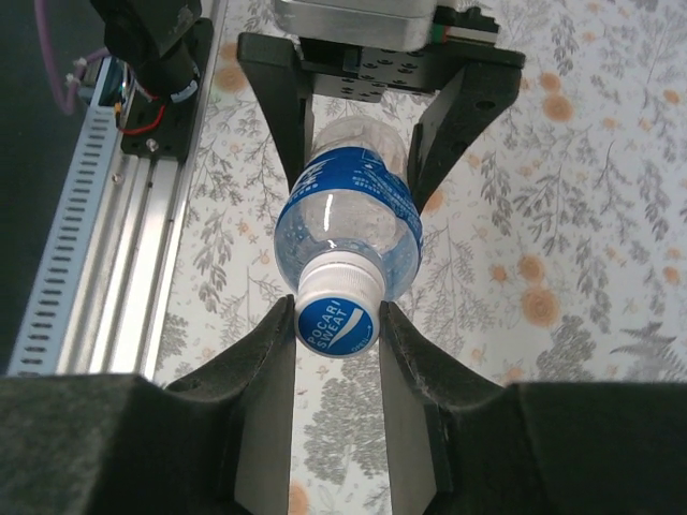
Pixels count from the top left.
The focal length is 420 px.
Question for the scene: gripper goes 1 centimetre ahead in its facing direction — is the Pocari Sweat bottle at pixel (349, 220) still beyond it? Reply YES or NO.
YES
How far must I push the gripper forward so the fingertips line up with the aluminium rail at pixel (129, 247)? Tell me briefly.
20.0 centimetres ahead.
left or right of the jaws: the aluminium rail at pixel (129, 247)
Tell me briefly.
The aluminium rail at pixel (129, 247)? left.
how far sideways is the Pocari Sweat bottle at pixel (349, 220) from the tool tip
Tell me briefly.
0.3 centimetres to the right, approximately.
